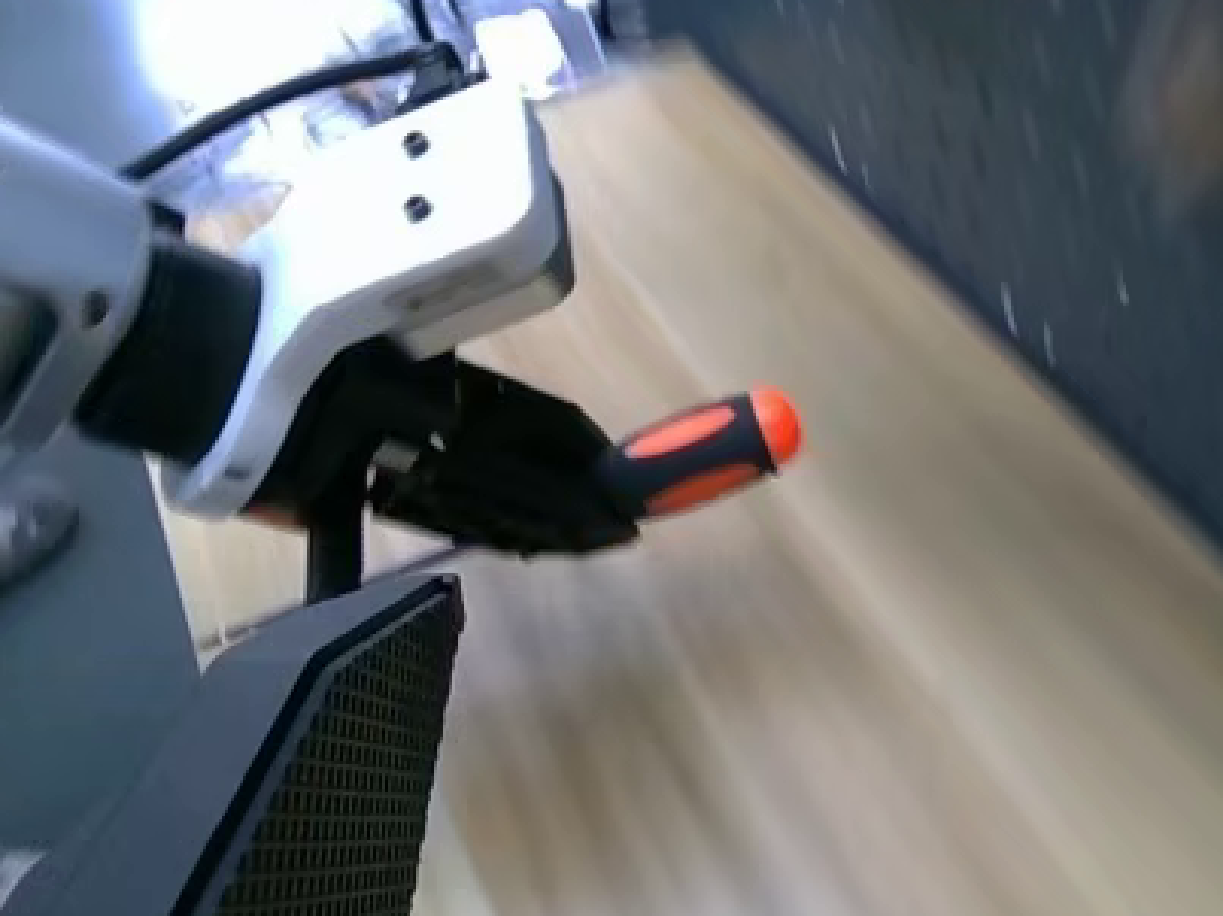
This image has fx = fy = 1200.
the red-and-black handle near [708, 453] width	24 mm
